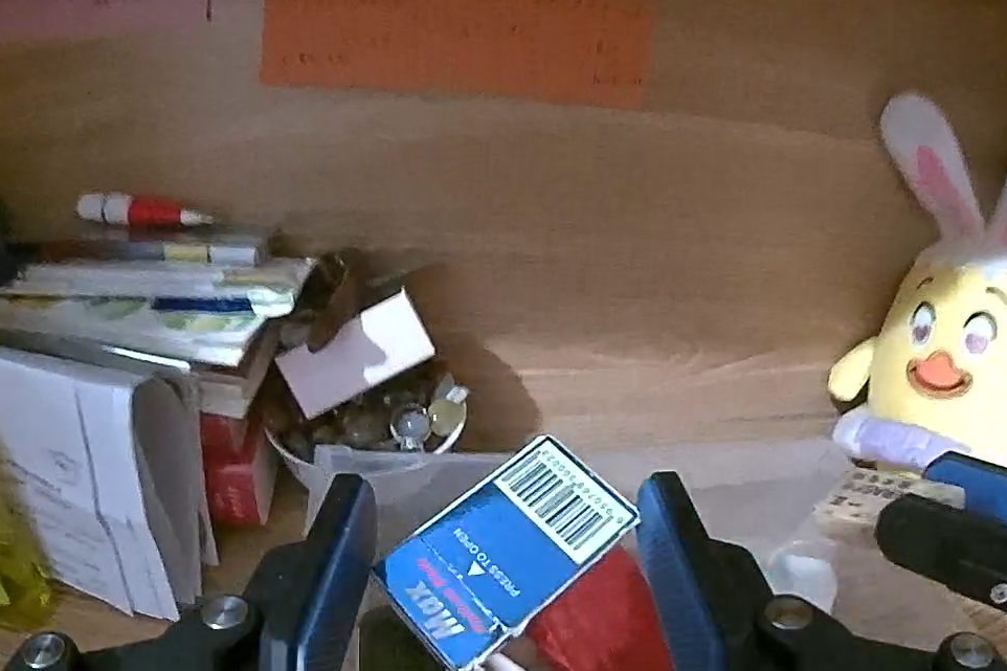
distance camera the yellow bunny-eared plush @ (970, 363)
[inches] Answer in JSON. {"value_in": 12.3}
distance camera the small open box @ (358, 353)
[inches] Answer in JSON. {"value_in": 11.9}
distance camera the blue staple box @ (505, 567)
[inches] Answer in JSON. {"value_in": 4.5}
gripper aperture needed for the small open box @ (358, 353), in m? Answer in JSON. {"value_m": 0.033}
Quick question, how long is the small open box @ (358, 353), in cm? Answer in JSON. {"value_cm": 7.3}
